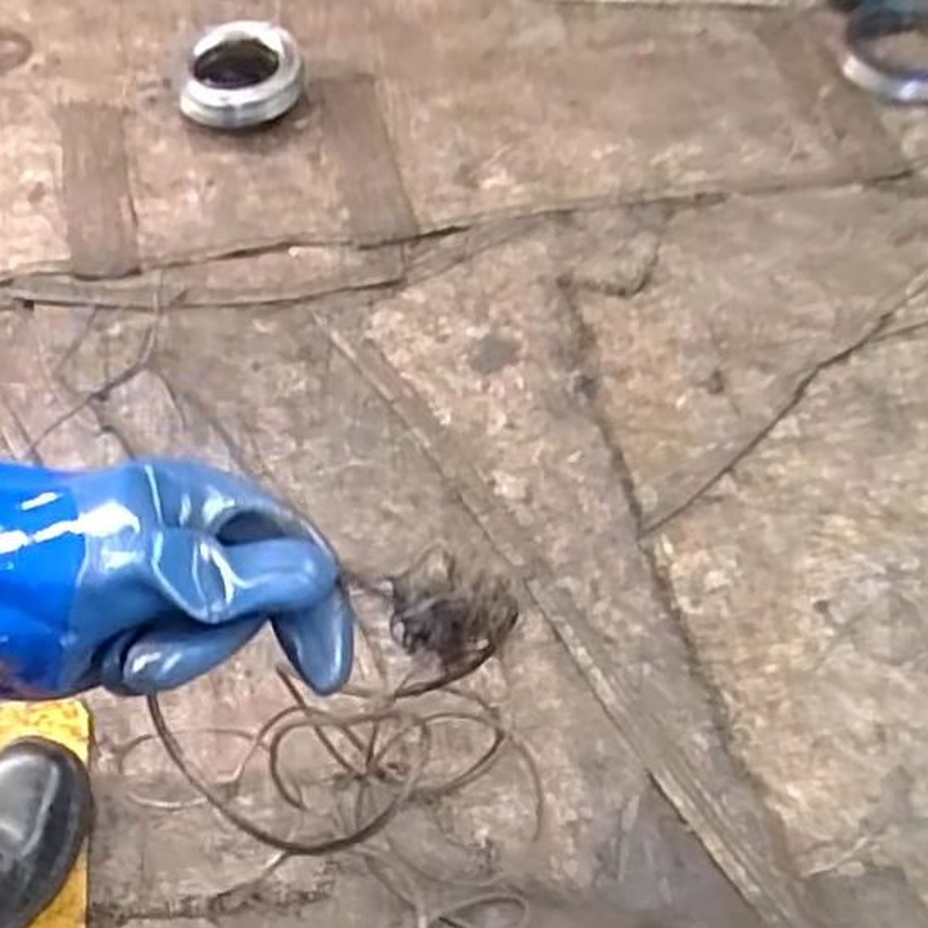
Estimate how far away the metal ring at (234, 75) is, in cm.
123.0
